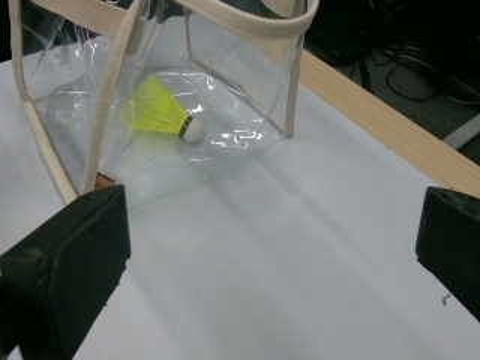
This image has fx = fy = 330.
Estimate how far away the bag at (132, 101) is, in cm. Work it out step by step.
True size ≈ 31.9 cm
Edge pixels: (23, 101), (294, 101)
Size in pixels = 294 − 23 = 271 px
Distance = focal length × true size ÷ size in pixels = 330 × 31.9 ÷ 271 = 38.8 cm
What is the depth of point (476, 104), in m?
1.500
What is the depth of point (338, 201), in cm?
33.5
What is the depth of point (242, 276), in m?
0.280
